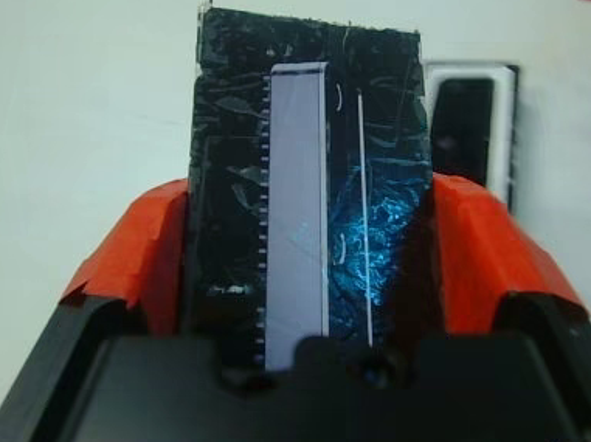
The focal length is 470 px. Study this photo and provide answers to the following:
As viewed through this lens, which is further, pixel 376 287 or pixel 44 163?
pixel 44 163

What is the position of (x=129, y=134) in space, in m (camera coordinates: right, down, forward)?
(-0.106, -0.055, 0.305)

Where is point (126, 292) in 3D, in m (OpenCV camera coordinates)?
(-0.028, 0.012, 0.080)

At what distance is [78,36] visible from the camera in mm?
388

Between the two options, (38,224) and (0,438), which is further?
(38,224)

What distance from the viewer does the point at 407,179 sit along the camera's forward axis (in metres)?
0.11

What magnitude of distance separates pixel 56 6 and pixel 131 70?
0.14 m

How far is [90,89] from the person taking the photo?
342mm

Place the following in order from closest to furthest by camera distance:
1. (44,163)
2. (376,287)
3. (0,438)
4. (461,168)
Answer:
(0,438), (376,287), (461,168), (44,163)

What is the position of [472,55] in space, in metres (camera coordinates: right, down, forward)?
(0.108, -0.101, 0.282)

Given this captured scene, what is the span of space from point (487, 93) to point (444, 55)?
0.07m

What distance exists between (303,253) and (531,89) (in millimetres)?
213

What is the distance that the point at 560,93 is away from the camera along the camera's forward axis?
0.25 metres

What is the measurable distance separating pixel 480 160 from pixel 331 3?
20.3 centimetres

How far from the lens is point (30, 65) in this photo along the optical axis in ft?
1.24

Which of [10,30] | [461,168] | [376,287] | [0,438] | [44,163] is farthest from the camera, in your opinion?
[10,30]

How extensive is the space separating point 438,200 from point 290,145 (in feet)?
0.13

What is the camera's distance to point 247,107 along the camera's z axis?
0.12 m

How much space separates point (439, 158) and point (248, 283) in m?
0.14

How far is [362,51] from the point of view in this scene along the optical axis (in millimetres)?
128

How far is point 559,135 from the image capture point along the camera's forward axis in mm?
232

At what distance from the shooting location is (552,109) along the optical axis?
24.3 cm
